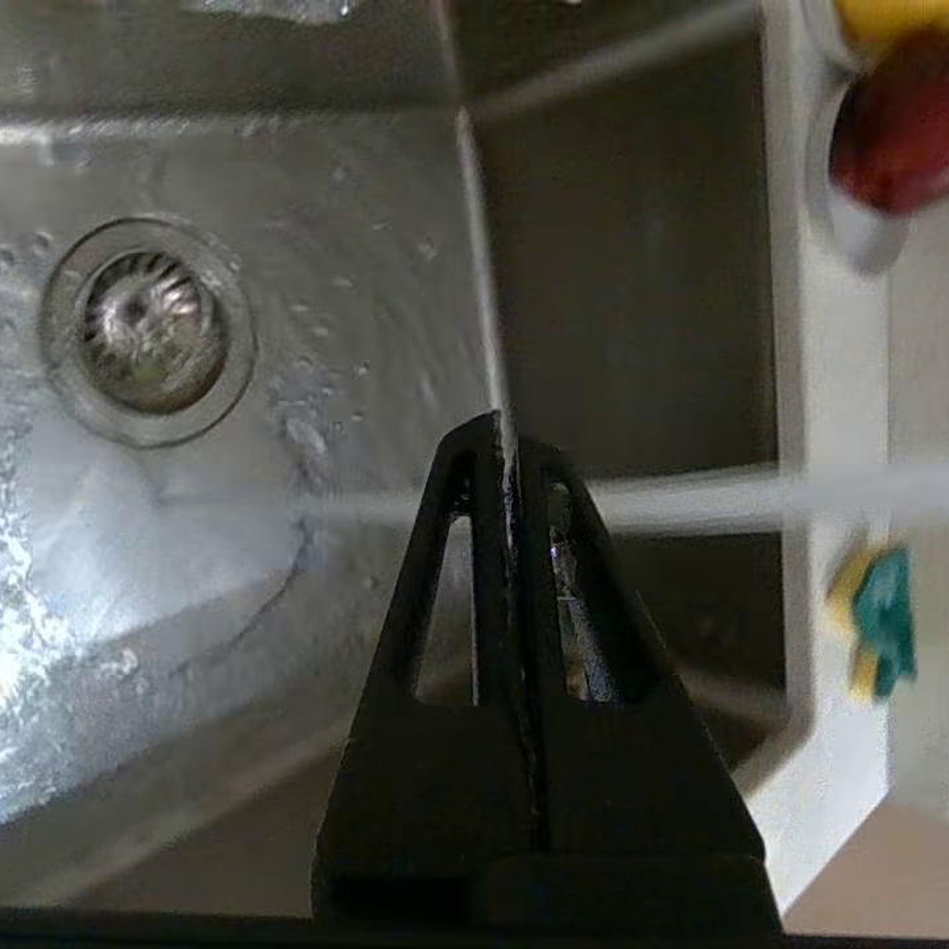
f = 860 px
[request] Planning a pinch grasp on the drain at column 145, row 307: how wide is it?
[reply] Around 4.6 inches across.
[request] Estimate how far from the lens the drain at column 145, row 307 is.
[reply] It's roughly 18.2 inches from the lens.
